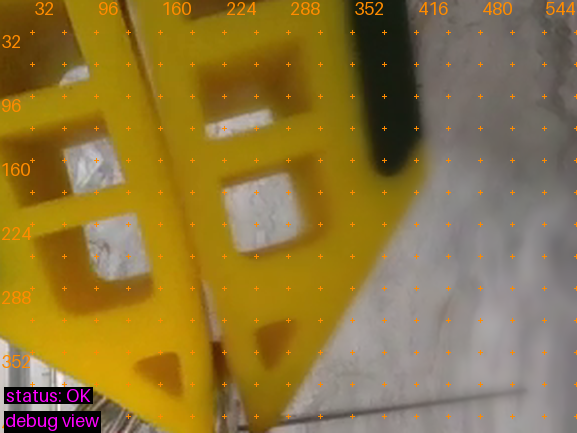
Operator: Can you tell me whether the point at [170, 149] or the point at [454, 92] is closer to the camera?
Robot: The point at [170, 149].
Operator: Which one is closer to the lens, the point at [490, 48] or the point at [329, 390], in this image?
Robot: The point at [329, 390].
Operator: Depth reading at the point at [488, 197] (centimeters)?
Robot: Around 39.7 cm.
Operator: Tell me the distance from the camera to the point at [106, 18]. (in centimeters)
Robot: Around 6.8 cm.
